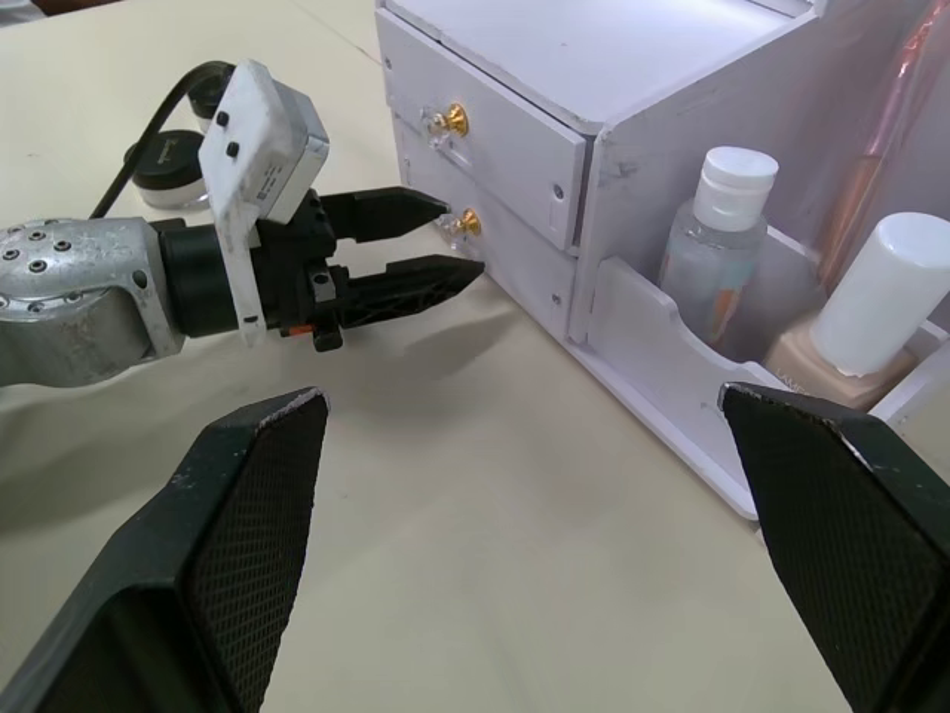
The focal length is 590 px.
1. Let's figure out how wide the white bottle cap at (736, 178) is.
21mm.
